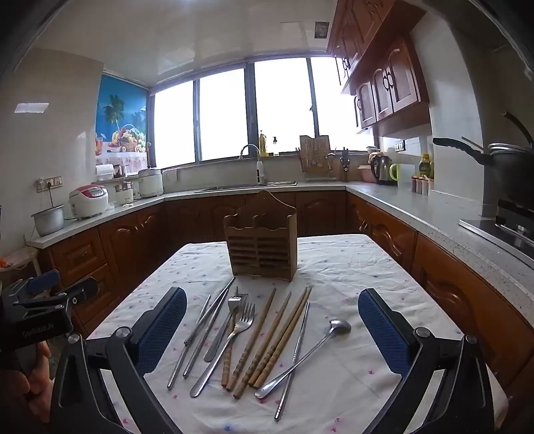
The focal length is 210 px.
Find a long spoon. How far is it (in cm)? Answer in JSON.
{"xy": [310, 350], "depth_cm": 24.0}
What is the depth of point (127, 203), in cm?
140.5
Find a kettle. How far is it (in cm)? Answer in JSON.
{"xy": [382, 168], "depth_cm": 132.8}
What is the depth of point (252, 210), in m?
0.47
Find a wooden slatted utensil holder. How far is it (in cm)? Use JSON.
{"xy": [261, 245], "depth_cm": 42.4}
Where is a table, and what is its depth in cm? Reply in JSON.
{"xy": [350, 260], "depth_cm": 47.9}
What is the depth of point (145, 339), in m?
0.06
